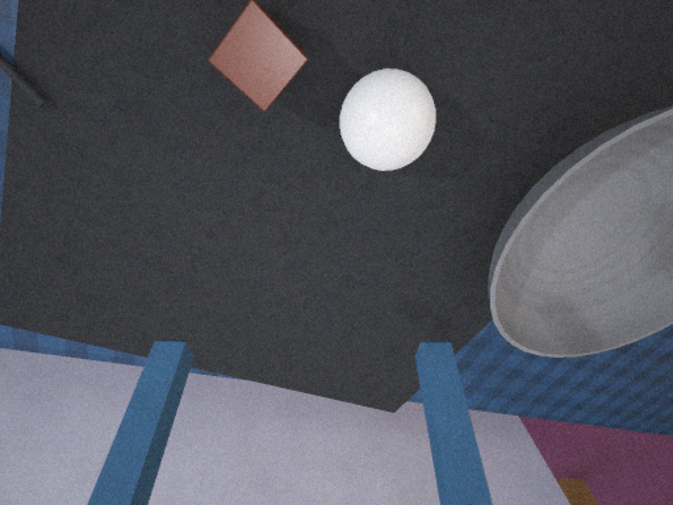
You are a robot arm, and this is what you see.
which is nearer, the bowl @ 592,246 or the ball @ 388,119 ball
Check if the cube @ 258,55 is closer to camera than the spot at pixel 44,424. yep
Tell me how far it is between the spot at pixel 623,9 and the bowl @ 592,246. I need it in mm. Leave out the unit. 141
Give the 3D distance separating the ball @ 388,119 and the cube @ 258,55. I need it in mm. Leave out the unit. 55
The spot at pixel 518,51 to the spot at pixel 213,216, how far, in mm? Leave out the unit. 178
What's the depth of the spot at pixel 518,51 in this frame, in mm? Leave out the unit. 165
Tell me if the spot at pixel 514,103 is nearer to the camera than 330 mm. yep
